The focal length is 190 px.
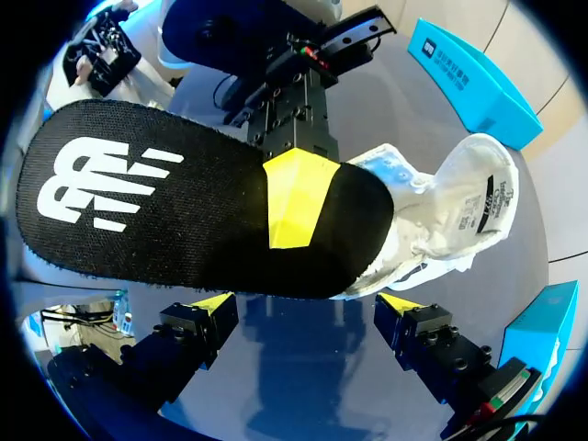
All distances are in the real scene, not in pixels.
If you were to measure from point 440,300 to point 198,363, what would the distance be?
0.860ft

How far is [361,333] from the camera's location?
0.188 metres

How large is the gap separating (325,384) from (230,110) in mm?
289

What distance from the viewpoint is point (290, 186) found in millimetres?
67

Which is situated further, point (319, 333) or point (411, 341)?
point (319, 333)

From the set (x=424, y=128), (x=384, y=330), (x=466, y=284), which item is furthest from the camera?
(x=424, y=128)

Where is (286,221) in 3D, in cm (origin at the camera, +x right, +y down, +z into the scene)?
(-0.8, -0.2, 7.2)

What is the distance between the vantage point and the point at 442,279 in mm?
200

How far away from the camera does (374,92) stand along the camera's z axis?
27.8 centimetres

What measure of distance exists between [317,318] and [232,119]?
20.6 cm

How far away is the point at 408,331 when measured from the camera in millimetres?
64

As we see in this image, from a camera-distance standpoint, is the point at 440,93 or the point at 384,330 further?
the point at 440,93

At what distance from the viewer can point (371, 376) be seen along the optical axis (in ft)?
0.568

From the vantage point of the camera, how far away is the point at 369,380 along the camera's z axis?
17.1 centimetres

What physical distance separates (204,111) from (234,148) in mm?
313

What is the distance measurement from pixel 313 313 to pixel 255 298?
0.066 m

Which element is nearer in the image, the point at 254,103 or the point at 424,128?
the point at 254,103

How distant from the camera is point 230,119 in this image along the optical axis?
4.99 inches

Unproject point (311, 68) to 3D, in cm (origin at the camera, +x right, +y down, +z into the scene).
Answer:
(0.2, -7.4, 6.8)

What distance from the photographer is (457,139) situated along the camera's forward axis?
0.847ft

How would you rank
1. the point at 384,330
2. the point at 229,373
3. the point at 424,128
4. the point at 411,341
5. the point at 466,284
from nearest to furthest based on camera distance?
the point at 411,341, the point at 384,330, the point at 229,373, the point at 466,284, the point at 424,128

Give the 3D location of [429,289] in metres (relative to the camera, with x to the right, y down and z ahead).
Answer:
(0.154, 0.080, 0.198)

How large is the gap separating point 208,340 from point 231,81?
0.425 metres
